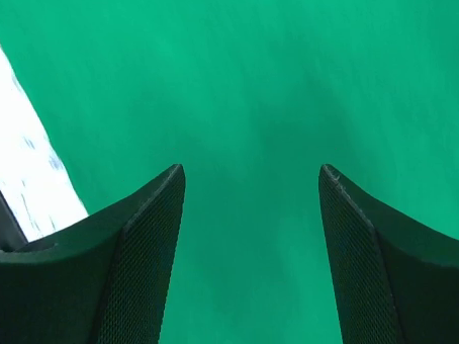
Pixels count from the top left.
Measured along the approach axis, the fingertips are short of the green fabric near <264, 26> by 0.093 meters.
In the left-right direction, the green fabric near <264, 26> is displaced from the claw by 0.006 meters to the right.
